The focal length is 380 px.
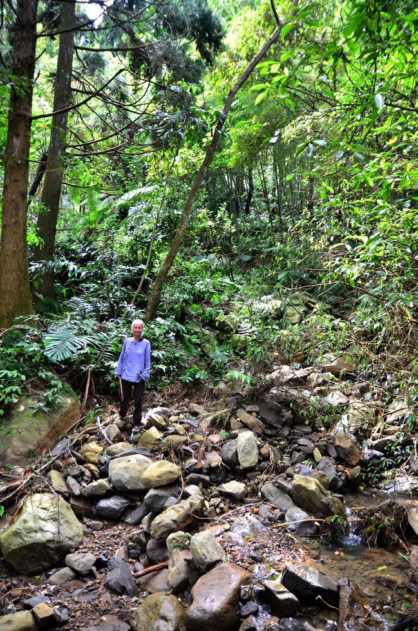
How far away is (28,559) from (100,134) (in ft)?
26.4

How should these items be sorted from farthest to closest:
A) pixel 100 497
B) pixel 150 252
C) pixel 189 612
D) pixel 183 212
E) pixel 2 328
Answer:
1. pixel 150 252
2. pixel 183 212
3. pixel 2 328
4. pixel 100 497
5. pixel 189 612

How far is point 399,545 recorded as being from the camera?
4.12 m

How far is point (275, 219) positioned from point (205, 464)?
10.9 m

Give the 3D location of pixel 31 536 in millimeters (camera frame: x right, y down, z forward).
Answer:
(-1720, 2149, 3684)

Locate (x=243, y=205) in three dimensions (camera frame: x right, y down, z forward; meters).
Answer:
(1.45, -4.65, 16.06)

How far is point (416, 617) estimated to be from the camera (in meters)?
2.98

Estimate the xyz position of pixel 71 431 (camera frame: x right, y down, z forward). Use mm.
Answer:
(-1984, 1672, 5484)

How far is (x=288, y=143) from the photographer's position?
955cm

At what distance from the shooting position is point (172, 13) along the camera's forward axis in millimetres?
7227

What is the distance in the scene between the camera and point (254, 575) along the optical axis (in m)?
3.49

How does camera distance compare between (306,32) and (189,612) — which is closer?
(189,612)

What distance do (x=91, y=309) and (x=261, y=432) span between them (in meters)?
4.12

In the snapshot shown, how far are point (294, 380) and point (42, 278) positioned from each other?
17.7 feet

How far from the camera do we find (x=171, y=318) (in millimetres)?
8500

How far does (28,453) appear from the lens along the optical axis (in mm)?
4809

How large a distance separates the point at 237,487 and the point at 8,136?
603cm

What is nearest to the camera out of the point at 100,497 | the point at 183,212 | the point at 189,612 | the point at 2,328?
the point at 189,612

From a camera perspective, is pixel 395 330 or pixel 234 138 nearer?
pixel 395 330

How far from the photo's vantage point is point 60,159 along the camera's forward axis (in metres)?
7.45

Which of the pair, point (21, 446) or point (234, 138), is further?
point (234, 138)

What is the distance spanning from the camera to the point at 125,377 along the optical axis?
575 cm

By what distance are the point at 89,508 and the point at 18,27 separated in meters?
6.85
